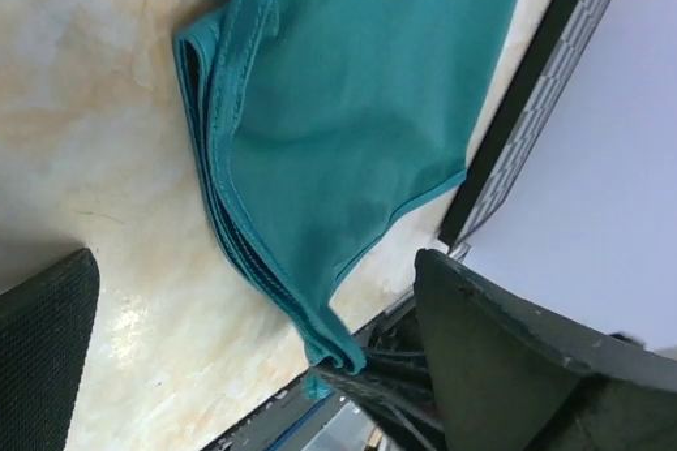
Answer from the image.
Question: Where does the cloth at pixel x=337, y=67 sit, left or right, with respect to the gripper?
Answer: right

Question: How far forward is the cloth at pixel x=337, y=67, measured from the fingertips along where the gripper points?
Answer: 8.5 cm

